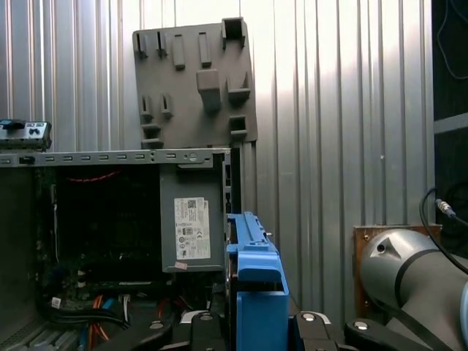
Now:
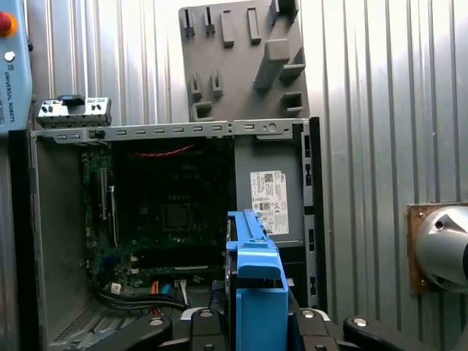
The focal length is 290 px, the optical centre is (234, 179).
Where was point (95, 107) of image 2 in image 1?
[33, 131]
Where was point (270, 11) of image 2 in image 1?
[221, 35]
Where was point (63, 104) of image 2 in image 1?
[3, 127]
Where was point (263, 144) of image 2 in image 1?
[187, 172]
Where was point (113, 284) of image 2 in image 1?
[54, 299]
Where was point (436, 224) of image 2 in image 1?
[378, 248]
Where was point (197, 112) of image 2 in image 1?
[145, 133]
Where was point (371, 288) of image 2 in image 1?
[316, 308]
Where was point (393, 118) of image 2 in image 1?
[342, 140]
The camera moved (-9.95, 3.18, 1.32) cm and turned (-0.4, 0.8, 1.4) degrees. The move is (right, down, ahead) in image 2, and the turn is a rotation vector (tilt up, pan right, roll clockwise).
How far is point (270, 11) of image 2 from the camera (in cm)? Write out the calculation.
Match in image 1: (221, 35)
Lens distortion: small
With the camera's turn undone = (221, 35) rotated by (0.4, -0.8, -1.4) degrees = (213, 33)
Parallax in x = 213 − 270 = -57 px
Pixels from centre = 213 − 234 = -21 px
Depth = (focal length × move right − pixels from centre × move ahead) / parallax = (290 × (-9.95) − (-21) × 1.32) / (-57) = (-2885.5 − (-27.72)) / (-57) = -2857.78 / (-57) = 50.1 cm
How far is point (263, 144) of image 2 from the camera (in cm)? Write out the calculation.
Match in image 1: (187, 172)
Lens distortion: small
With the camera's turn undone = (187, 172) rotated by (0.4, -0.8, -1.4) degrees = (183, 171)
Parallax in x = 183 − 263 = -80 px
Pixels from centre = 183 − 234 = -51 px
Depth = (focal length × move right − pixels from centre × move ahead) / parallax = (290 × (-9.95) − (-51) × 1.32) / (-80) = (-2885.5 − (-67.32)) / (-80) = -2818.18 / (-80) = 35.2 cm
